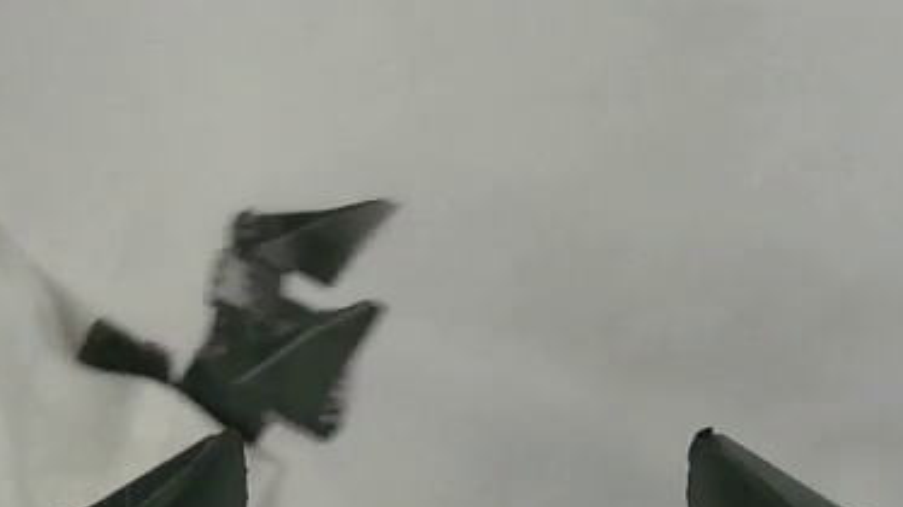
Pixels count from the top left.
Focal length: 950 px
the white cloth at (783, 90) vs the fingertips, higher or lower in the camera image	higher
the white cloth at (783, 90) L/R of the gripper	right
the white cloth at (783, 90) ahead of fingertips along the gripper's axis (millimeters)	136
